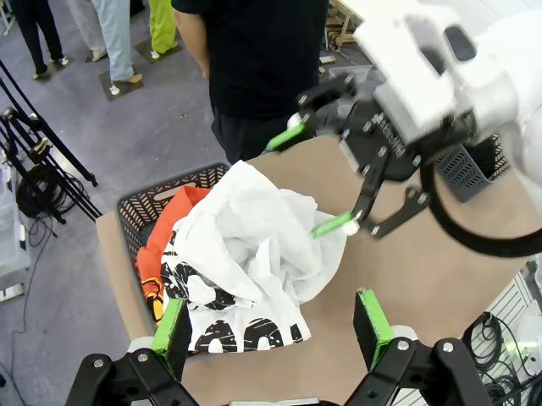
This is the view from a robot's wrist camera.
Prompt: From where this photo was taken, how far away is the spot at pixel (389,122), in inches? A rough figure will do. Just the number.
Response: 9

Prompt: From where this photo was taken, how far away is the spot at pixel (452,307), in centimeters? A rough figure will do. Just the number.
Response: 58

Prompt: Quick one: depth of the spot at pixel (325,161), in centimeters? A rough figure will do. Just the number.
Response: 72

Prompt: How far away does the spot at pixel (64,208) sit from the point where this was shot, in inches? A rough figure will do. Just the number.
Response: 59

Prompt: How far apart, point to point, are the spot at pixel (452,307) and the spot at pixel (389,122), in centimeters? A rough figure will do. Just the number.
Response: 57

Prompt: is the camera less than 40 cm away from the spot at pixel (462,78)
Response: Yes.

